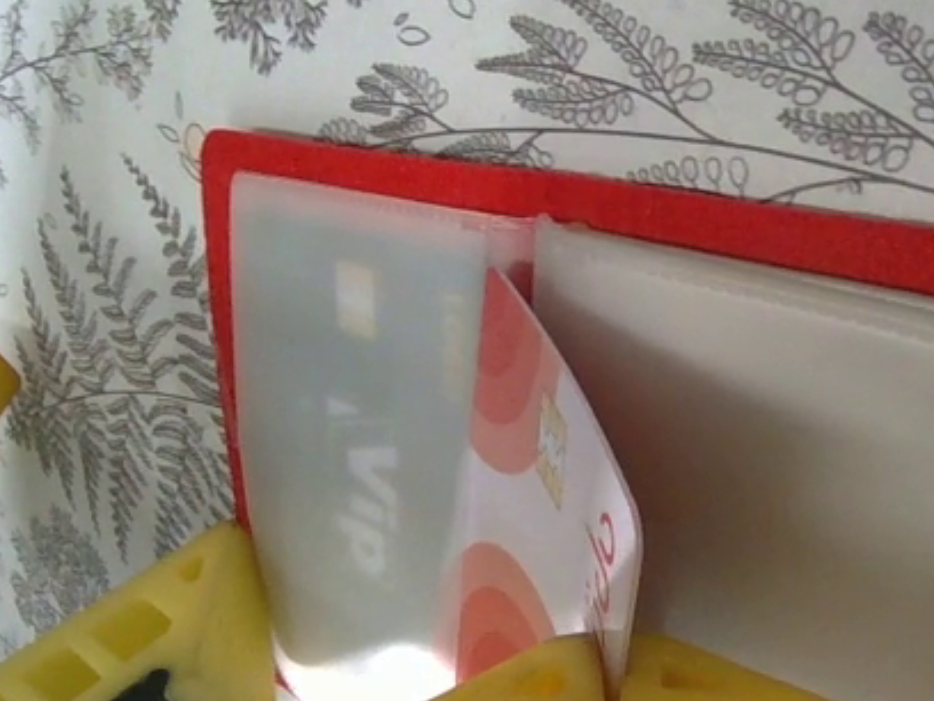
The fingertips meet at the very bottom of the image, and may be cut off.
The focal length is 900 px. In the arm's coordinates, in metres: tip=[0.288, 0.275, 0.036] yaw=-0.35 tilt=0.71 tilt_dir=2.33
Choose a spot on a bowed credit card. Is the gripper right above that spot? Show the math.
Bowed credit card: at (536, 454)
Where the gripper would land: (708, 612)
Offset right in the image ≈ -0.020 m
Offset up in the image ≈ 0.019 m
Image right, in the arm's axes = (cos(yaw), sin(yaw)) = (cos(-0.35), sin(-0.35)) = (0.939, -0.343)
Image up, in the arm's axes = (-sin(yaw), cos(yaw)) = (0.343, 0.939)
Move = offset right × image right + offset up × image up = -0.020 × (0.939, -0.343) + 0.019 × (0.343, 0.939) = (-0.012, 0.025) m
New position = tip + move = (0.288, 0.275) + (-0.012, 0.025) = (0.276, 0.300) m
Length of the move = √((-0.012)² + 0.025²) = 0.028 m
Lined up (within 0.02 m)? 0.028 ≥ 0.02, so no
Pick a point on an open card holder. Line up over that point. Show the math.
Open card holder: at (893, 264)
Where the gripper would land: (708, 612)
Offset right in the image ≈ 0.021 m
Offset up in the image ≈ 0.043 m
Image right, in the arm's axes = (cos(yaw), sin(yaw)) = (cos(-0.35), sin(-0.35)) = (0.939, -0.343)
Image up, in the arm's axes = (-sin(yaw), cos(yaw)) = (0.343, 0.939)
Move = offset right × image right + offset up × image up = 0.021 × (0.939, -0.343) + 0.043 × (0.343, 0.939) = (0.034, 0.033) m
New position = tip + move = (0.288, 0.275) + (0.034, 0.033) = (0.322, 0.308) m
Length of the move = √(0.034² + 0.033²) = 0.047 m
Lined up already (within 0.02 m)? 0.047 ≥ 0.02, so no
